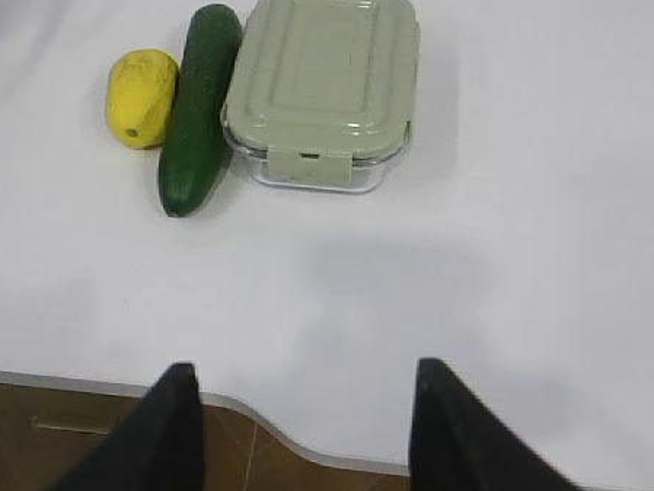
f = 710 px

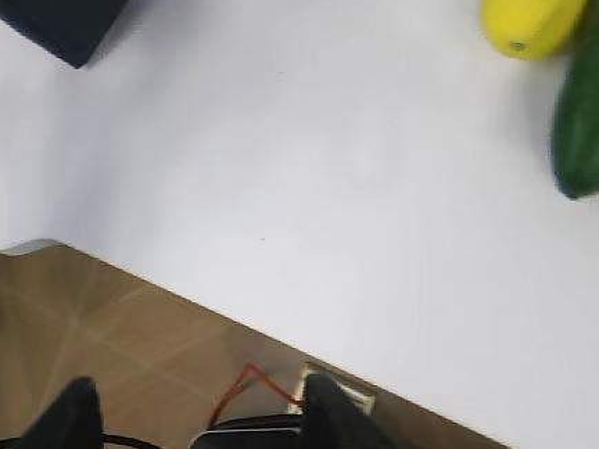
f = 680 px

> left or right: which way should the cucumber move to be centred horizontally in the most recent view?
Left
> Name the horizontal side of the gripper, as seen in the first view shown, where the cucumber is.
Left
